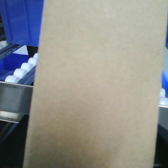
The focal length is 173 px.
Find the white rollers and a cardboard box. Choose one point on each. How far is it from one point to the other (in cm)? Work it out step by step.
White rollers: pixel (19, 73), depth ≈ 42.1 cm
Cardboard box: pixel (99, 84), depth ≈ 7.6 cm
Offset across the image ≈ 15.9 cm
Depth offset = 42.1 − 7.6 = 34.5 cm
Distance = √(offset across the image² + depth offset²) = √(15.9² + 34.5²) = 38.0 cm
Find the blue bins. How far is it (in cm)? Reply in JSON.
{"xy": [19, 21], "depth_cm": 53.4}
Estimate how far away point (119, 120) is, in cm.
7.6
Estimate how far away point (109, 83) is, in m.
0.07
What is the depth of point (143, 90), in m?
0.08
